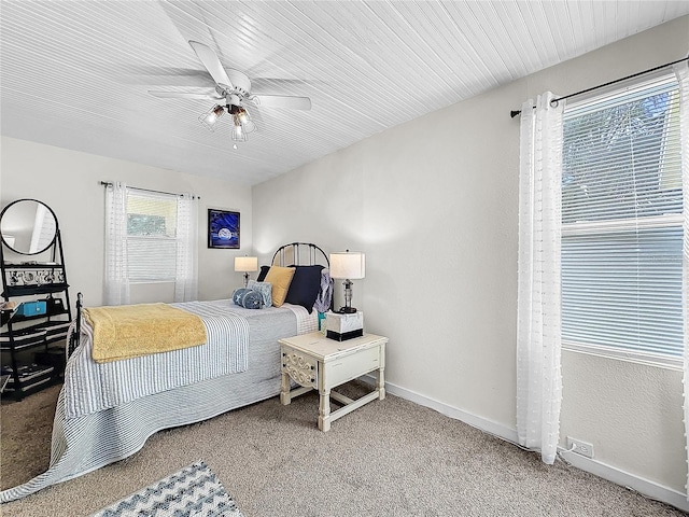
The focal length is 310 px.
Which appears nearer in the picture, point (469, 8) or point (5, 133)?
point (469, 8)

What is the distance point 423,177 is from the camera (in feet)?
8.78

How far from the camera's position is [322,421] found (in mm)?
2229

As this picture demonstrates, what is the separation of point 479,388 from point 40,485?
2.69m

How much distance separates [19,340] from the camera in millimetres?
2809

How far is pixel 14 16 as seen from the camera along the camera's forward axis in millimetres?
1574

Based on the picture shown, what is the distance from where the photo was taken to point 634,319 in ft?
5.64

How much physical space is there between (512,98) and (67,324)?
4.62 m

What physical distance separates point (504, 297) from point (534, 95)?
1.39 m

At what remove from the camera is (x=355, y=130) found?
299 centimetres

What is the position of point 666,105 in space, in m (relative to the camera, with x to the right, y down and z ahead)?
(1.70, -0.81, 1.64)

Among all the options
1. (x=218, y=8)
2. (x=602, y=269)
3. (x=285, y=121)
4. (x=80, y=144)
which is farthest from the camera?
(x=80, y=144)

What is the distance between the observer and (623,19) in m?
1.62

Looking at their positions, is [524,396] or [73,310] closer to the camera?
[524,396]

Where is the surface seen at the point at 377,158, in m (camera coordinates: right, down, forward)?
(0.32, -0.98, 3.05)

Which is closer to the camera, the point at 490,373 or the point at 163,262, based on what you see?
the point at 490,373

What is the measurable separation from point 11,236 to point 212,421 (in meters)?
2.92

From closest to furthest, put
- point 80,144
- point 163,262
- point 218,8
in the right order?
1. point 218,8
2. point 80,144
3. point 163,262

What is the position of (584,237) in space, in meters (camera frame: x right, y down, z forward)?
(1.46, -0.13, 1.89)

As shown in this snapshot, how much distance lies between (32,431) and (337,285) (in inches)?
104

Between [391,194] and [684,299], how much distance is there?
79.5 inches

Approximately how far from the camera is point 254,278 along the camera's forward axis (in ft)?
16.0

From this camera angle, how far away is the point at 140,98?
2381 millimetres
